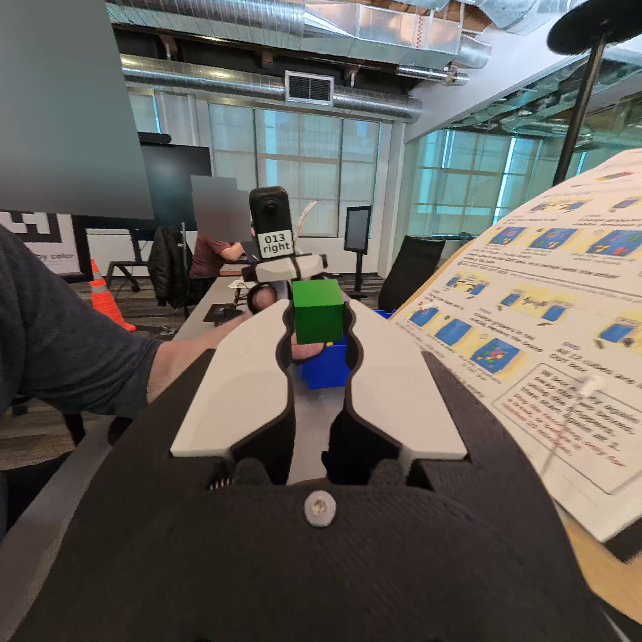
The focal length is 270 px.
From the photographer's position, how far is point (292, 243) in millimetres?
334

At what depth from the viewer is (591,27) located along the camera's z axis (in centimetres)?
118.9

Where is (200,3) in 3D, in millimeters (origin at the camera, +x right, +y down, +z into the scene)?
(-1021, -2700, 2288)

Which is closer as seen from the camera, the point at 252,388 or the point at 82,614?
the point at 82,614

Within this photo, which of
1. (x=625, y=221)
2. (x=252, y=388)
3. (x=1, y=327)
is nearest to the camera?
(x=252, y=388)

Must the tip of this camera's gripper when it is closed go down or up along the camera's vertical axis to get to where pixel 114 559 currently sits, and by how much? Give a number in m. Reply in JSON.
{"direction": "down", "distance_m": 0.046}

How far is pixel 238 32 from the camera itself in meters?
2.551

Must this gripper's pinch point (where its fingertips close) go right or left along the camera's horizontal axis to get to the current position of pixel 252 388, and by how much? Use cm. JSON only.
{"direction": "left", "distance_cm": 1.9}

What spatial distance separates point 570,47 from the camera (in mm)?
1305

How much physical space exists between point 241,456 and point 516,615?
2.12 inches

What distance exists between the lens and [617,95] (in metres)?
2.947

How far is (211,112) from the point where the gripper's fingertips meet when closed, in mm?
5637

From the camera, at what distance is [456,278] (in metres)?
0.353

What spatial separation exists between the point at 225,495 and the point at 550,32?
6.999ft

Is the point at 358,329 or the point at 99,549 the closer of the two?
the point at 99,549

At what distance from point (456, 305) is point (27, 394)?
0.559m

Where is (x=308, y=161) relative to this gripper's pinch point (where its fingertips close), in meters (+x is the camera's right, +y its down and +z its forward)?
(-0.221, -2.889, 4.743)

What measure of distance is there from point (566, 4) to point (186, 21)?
316.3cm

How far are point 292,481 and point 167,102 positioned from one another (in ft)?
17.523

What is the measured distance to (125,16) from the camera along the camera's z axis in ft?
7.765

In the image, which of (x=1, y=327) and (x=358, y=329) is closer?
(x=358, y=329)

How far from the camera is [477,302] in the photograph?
303mm

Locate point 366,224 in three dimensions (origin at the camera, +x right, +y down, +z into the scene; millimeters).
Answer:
(315, -663, 1859)

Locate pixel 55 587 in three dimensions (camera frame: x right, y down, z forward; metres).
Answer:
(-0.043, 0.043, 0.043)

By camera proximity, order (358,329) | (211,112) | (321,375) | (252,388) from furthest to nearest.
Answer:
1. (211,112)
2. (321,375)
3. (358,329)
4. (252,388)

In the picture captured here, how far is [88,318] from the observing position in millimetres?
373

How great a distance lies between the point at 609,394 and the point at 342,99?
500.4cm
